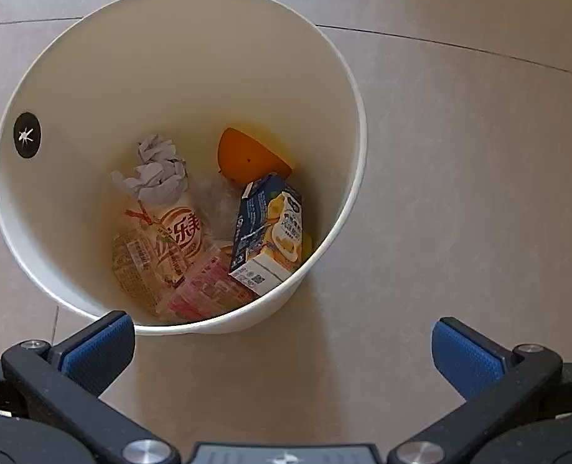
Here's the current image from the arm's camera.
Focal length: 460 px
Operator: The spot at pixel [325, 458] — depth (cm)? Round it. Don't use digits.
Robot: Six centimetres
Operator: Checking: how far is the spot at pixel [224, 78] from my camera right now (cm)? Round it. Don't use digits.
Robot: Thirty-nine centimetres
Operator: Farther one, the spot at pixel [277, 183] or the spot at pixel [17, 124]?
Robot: The spot at pixel [277, 183]
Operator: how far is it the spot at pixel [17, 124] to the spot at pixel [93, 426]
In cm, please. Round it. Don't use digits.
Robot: Twenty-nine centimetres
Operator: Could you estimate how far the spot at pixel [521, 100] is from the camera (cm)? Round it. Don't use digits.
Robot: Sixty centimetres
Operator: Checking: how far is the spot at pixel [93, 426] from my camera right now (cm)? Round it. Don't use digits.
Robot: Six centimetres
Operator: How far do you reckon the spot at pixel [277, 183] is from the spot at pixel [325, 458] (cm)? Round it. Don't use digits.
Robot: Thirty-seven centimetres
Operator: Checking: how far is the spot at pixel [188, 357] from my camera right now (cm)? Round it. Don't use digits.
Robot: Forty-eight centimetres
